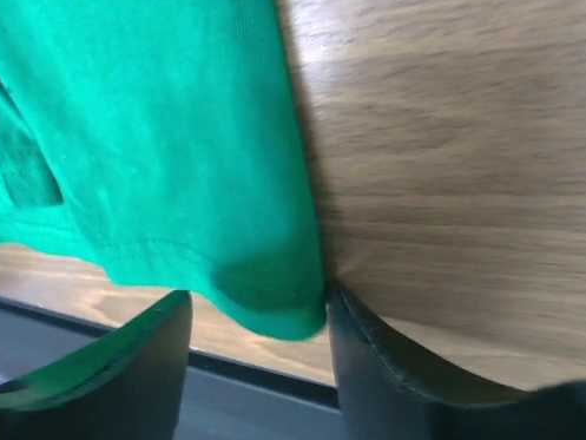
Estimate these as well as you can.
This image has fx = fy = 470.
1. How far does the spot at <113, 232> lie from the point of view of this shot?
17.5 centimetres.
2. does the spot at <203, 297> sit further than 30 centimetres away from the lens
Nope.
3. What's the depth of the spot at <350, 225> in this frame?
13.2 centimetres.
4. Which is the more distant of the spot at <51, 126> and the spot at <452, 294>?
The spot at <51, 126>.
